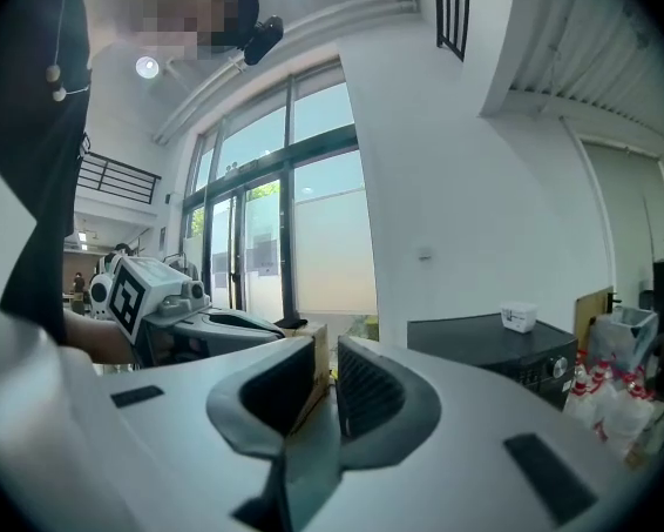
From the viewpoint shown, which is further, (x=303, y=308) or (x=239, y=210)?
(x=239, y=210)

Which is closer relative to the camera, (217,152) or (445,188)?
(445,188)

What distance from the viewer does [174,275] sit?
169 mm

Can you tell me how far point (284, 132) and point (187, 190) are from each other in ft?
8.113

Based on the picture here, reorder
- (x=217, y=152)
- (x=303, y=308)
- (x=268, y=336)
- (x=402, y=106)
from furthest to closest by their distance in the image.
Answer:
(x=217, y=152) > (x=303, y=308) > (x=402, y=106) > (x=268, y=336)

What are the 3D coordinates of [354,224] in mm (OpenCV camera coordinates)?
(222, -395, 1667)

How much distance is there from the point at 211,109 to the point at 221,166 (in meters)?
1.321

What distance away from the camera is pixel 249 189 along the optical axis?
2.201m

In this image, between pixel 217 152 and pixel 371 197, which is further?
pixel 217 152

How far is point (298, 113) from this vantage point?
1926 millimetres

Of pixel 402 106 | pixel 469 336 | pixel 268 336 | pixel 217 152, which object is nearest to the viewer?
pixel 268 336

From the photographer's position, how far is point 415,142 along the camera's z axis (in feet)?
3.805

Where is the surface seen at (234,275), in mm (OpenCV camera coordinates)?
(-1294, 139, 2165)

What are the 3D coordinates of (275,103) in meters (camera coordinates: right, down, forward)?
(-0.906, -2.572, 2.093)

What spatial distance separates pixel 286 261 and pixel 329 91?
2.383 meters

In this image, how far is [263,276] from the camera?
6.697 ft

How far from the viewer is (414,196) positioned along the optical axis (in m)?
1.184

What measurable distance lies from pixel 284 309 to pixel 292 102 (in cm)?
286.9

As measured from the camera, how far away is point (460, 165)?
104.9 centimetres

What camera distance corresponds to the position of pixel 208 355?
12.9 centimetres

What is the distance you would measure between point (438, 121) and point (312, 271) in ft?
6.011

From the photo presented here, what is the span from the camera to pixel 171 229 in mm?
2612

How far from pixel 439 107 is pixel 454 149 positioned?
47.2cm
